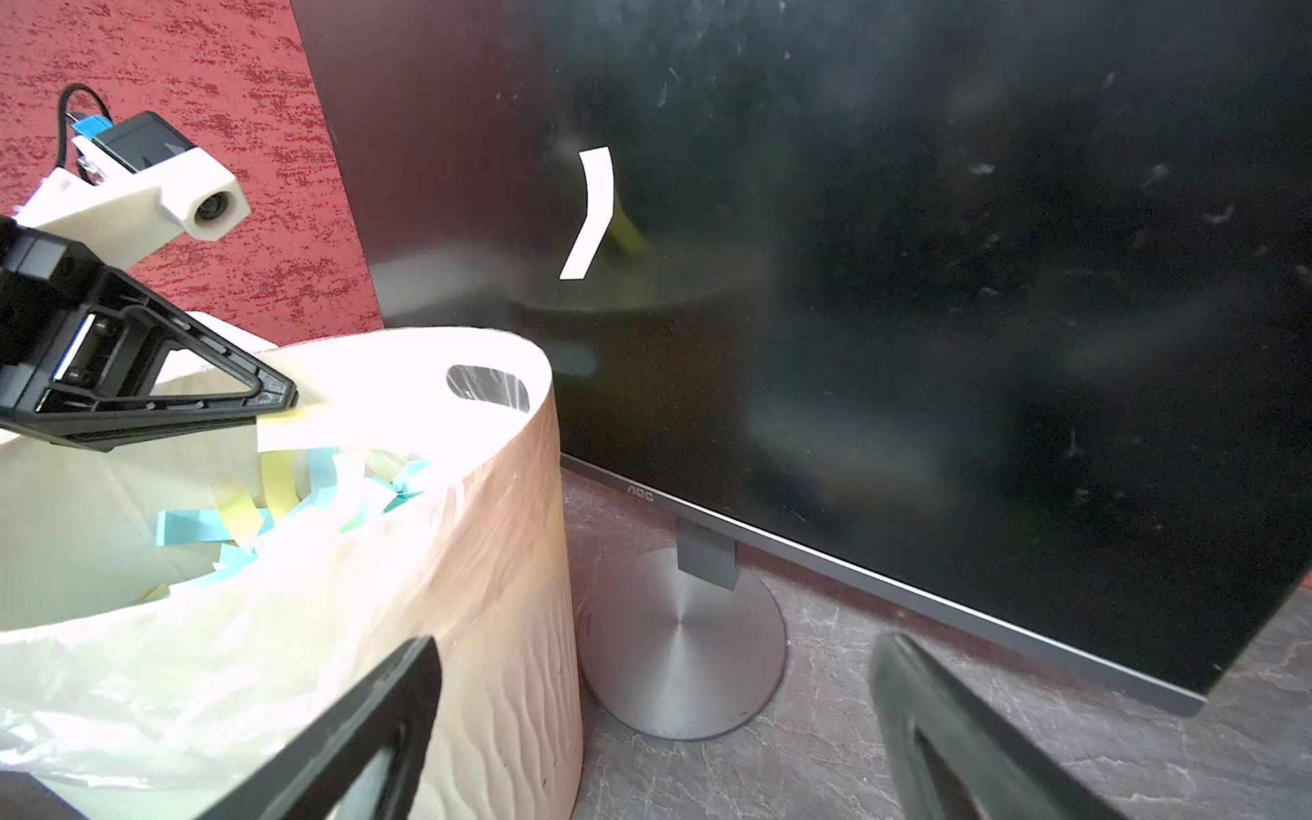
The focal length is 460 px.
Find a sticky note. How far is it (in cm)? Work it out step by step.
Position in the image: (275, 462)
Edges: (274, 452), (284, 516)
Size in the image = √((284 − 274)² + (516 − 452)²) = 65 px
Real size ≈ 4.5 cm
Distance = focal length × real size / size in the image = 460 × 4.5 / 65 = 31.8 cm
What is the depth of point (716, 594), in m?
0.47
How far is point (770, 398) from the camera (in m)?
0.27
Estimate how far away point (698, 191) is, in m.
0.24
